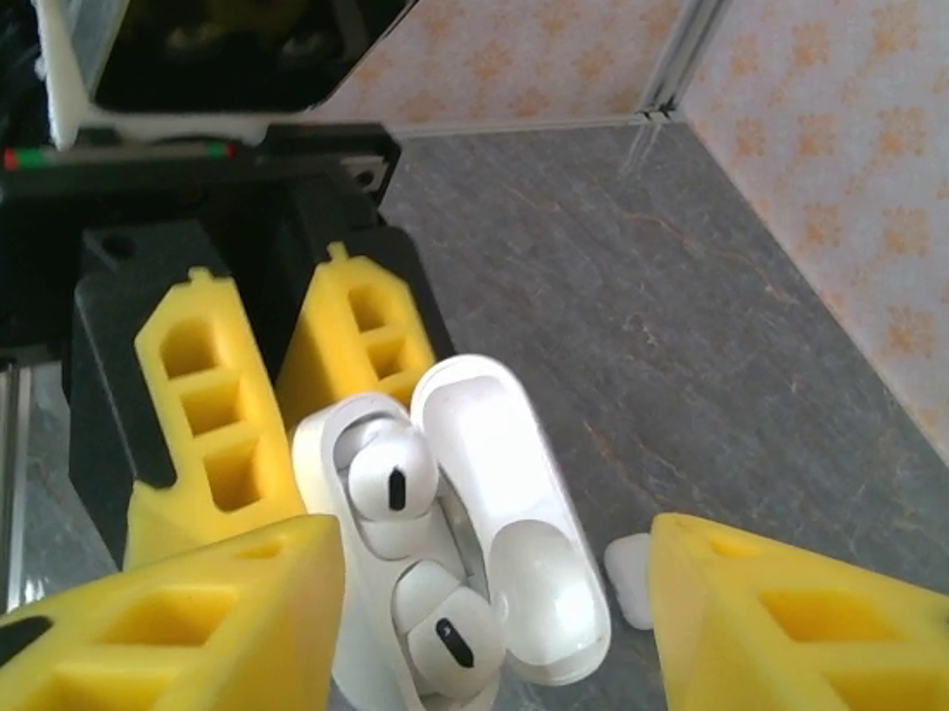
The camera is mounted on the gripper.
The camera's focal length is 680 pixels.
- Is the direct distance between the white earbud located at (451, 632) and the gripper's fingertips over 5 centimeters? True or false?
= false
- Is the direct distance between the case located at (501, 528) and the gripper's fingertips over 1 centimeter? True or false?
= true
